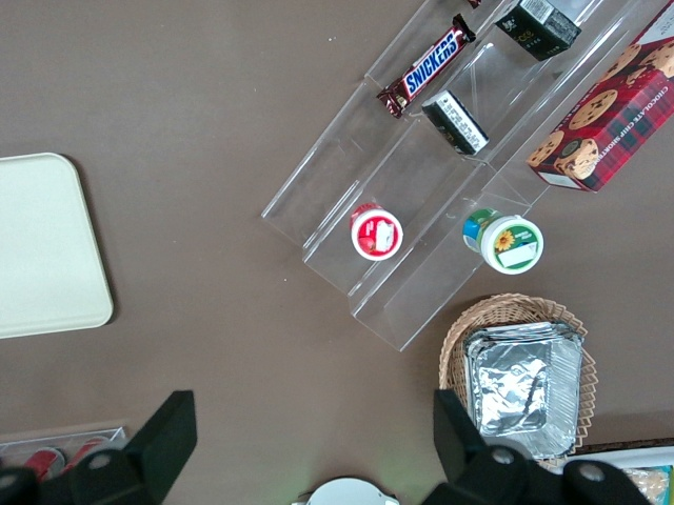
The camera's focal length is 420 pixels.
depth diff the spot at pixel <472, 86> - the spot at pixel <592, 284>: -9cm
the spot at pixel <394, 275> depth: 62cm
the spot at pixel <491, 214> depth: 41cm
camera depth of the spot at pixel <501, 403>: 62cm
